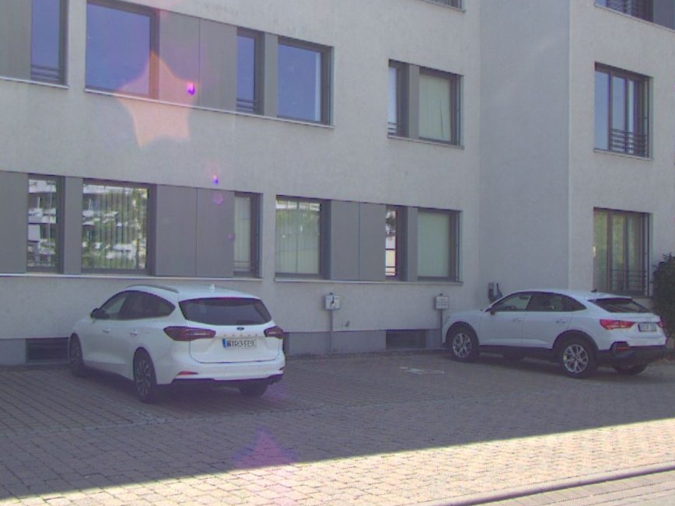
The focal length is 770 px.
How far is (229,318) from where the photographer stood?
934cm

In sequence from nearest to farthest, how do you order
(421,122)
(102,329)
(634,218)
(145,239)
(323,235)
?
(102,329) → (145,239) → (323,235) → (634,218) → (421,122)

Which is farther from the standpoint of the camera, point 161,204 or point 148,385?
point 161,204

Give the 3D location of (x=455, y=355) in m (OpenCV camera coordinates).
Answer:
(2.38, 2.05, 16.25)

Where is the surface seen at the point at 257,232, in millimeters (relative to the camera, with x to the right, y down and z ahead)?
(-1712, -423, 15911)

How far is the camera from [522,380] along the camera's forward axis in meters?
12.8

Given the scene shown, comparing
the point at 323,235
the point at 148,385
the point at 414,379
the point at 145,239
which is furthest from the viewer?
the point at 323,235

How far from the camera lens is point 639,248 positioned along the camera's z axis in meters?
20.0

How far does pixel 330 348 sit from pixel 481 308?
3182mm

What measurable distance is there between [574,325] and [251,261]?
6343 mm

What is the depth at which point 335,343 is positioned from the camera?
16.3 m

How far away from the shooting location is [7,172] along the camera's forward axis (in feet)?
41.5

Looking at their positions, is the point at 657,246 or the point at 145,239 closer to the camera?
the point at 145,239

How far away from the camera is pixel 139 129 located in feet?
46.7

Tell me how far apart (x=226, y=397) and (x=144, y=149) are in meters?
6.31

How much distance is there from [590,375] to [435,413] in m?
5.87

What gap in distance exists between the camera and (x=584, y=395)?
11.5 metres

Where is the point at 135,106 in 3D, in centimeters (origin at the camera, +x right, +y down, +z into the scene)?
(-384, -267, 1419)

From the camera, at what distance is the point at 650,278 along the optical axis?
1984 cm

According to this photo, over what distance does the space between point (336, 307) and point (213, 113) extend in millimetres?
4961

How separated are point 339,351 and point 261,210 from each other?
10.7ft

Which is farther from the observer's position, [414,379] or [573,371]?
[573,371]

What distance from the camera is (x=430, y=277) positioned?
19.0m
